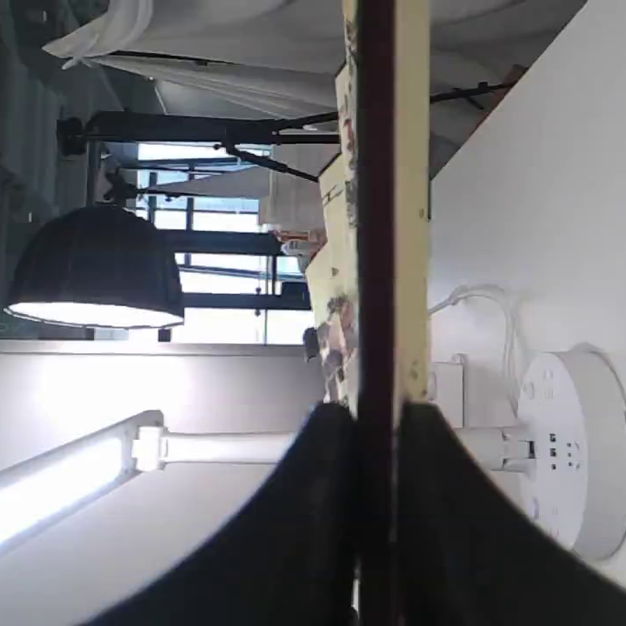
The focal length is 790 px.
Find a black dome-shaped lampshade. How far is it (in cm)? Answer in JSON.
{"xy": [96, 275], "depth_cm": 340.5}
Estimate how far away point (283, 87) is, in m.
2.568
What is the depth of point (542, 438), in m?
0.572
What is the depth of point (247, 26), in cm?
222.2
